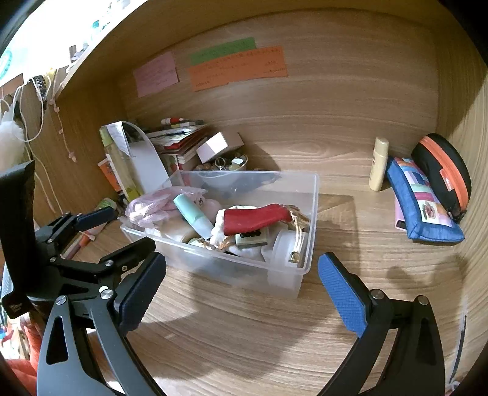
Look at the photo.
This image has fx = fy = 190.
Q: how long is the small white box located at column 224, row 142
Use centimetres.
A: ~9.6 cm
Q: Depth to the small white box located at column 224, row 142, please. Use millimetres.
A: ~337 mm
